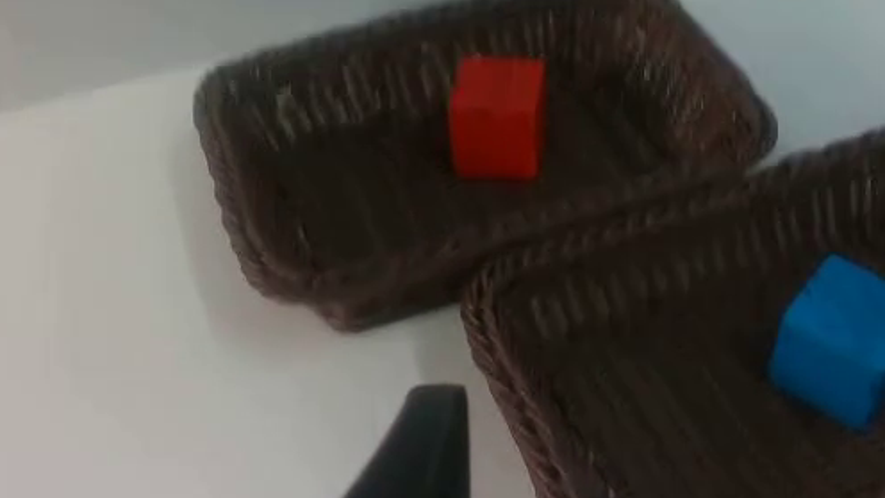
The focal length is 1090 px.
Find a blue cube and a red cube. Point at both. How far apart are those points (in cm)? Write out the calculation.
Blue cube: at (846, 332), depth ~ 49.3 cm
Red cube: at (498, 91), depth ~ 60.0 cm
Difference across the image ~ 19.3 cm
Depth difference = 60.0 - 49.3 = 10.7 cm
Total distance = sqrt(difference across the image**2 + depth difference**2) = sqrt(19.3**2 + 10.7**2) = 22.1 cm
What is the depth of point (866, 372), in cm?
48.3
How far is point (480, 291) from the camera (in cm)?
51.0
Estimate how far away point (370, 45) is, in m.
0.642
